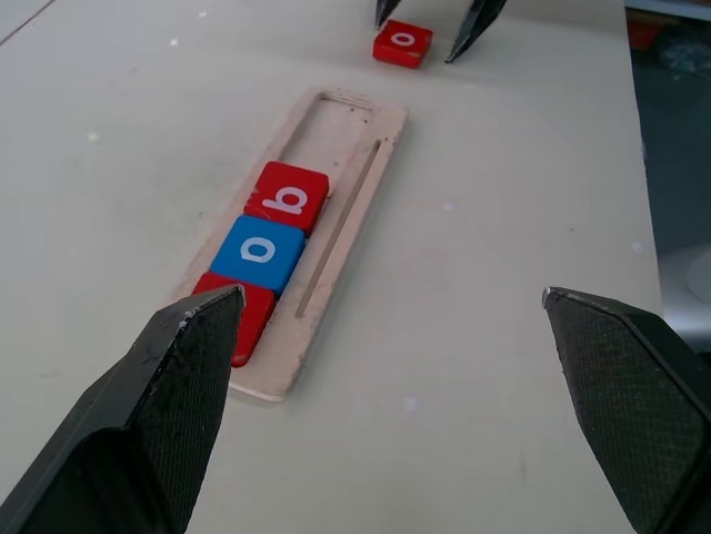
(1) What's the distance from my viewpoint to the tray at (338,121)?
Solution: 24.5 centimetres.
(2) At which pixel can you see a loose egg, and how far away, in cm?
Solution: Not in frame.
